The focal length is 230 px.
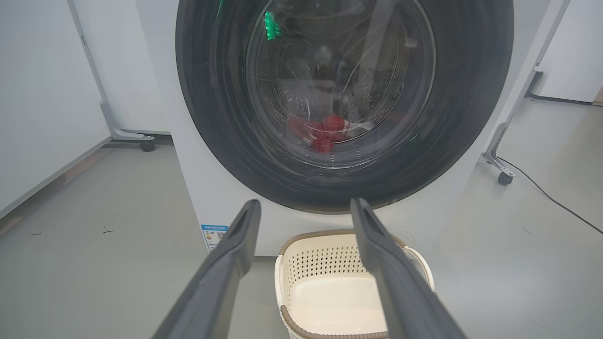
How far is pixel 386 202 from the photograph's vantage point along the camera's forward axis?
0.406 metres

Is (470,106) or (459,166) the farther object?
(459,166)

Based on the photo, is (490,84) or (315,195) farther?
(315,195)

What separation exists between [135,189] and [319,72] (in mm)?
747

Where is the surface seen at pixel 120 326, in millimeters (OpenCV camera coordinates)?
(-348, 315, 432)

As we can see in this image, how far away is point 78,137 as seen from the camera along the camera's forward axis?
0.848 m

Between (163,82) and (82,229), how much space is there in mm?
590

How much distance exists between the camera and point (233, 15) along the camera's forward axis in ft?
0.987

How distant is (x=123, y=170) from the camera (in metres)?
0.872

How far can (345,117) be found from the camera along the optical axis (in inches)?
17.95

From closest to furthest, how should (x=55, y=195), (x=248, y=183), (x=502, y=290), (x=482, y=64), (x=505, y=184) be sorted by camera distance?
1. (x=482, y=64)
2. (x=248, y=183)
3. (x=502, y=290)
4. (x=55, y=195)
5. (x=505, y=184)

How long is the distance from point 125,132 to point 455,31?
1.220 meters

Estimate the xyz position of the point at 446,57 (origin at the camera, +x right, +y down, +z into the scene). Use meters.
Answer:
(0.198, -0.146, 0.307)

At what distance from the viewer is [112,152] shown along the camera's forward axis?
972mm

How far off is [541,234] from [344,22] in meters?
0.899

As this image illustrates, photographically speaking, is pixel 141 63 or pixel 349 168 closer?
pixel 349 168

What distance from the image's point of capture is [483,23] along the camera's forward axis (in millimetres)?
272

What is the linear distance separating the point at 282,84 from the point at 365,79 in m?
0.148

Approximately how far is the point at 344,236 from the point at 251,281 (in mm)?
235

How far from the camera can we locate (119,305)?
46.7cm

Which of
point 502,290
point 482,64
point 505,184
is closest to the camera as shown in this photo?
point 482,64

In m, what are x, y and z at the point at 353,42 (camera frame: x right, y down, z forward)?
(0.086, -0.200, 0.374)

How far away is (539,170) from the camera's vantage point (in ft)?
3.474
